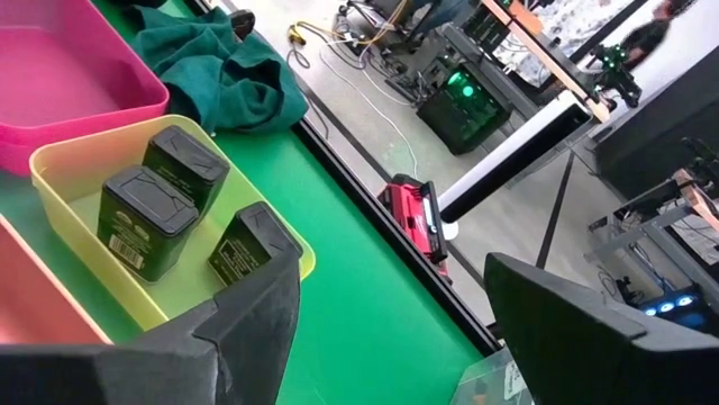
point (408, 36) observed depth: 332 cm.
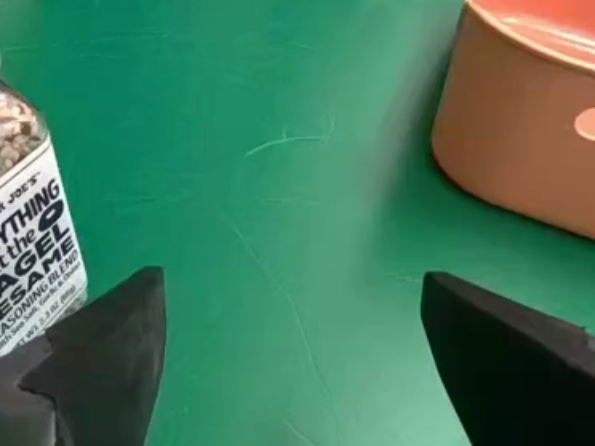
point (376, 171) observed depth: 24 cm.
